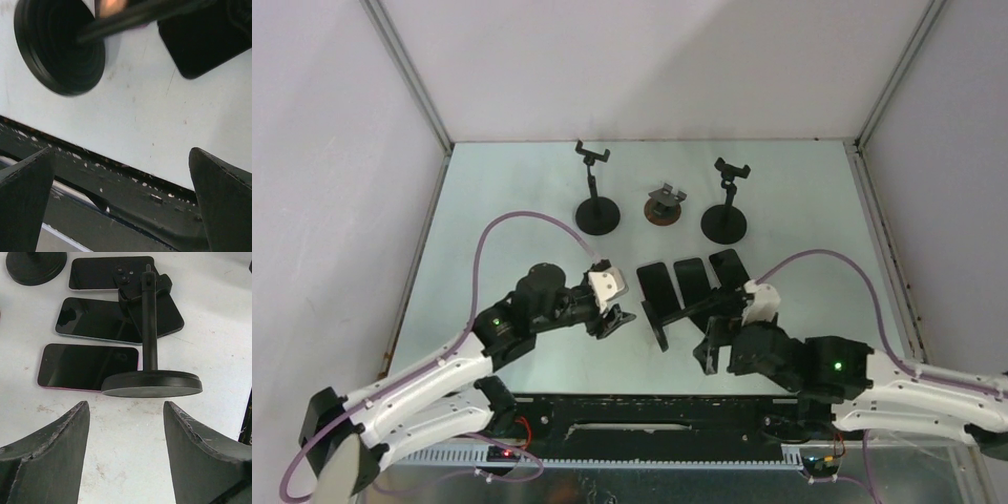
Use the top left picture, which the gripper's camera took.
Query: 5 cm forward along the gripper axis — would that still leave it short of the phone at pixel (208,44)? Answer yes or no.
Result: yes
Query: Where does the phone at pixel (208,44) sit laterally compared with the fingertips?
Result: That's 0.087 m right.
